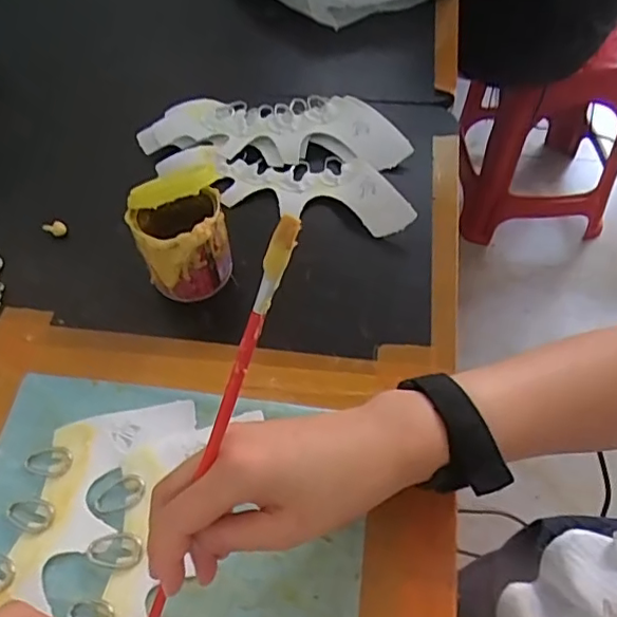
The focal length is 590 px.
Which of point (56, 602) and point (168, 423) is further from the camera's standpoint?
point (168, 423)

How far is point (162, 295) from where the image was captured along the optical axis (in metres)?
0.461

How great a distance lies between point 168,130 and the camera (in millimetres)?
546

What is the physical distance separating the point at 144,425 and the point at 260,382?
3.33 inches

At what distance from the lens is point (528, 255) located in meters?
1.507

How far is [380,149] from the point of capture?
1.767 feet

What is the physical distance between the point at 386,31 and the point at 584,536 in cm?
53.4

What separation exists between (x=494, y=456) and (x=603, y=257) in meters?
1.322

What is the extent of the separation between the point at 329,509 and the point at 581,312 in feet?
3.821

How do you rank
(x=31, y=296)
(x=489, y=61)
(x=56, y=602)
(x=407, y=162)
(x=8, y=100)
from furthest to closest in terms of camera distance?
(x=489, y=61)
(x=8, y=100)
(x=407, y=162)
(x=31, y=296)
(x=56, y=602)

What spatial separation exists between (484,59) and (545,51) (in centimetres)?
12.0

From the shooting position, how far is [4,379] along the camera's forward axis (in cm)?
42.4

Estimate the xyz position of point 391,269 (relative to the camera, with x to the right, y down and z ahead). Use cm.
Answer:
(6.5, -3.0, 47.1)

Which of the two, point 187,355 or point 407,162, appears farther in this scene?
point 407,162

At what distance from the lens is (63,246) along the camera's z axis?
0.503 metres

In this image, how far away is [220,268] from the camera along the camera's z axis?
45.4 cm

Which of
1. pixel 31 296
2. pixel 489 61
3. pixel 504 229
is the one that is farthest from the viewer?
pixel 504 229

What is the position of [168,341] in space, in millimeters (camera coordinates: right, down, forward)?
(-105, 25, 441)

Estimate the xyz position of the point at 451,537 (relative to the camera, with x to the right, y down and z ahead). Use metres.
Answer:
(0.082, 0.132, 0.343)

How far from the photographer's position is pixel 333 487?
0.287m

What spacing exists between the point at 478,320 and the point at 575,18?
58.8cm

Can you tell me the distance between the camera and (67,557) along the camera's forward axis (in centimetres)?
35.4

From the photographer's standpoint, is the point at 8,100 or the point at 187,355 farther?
the point at 8,100
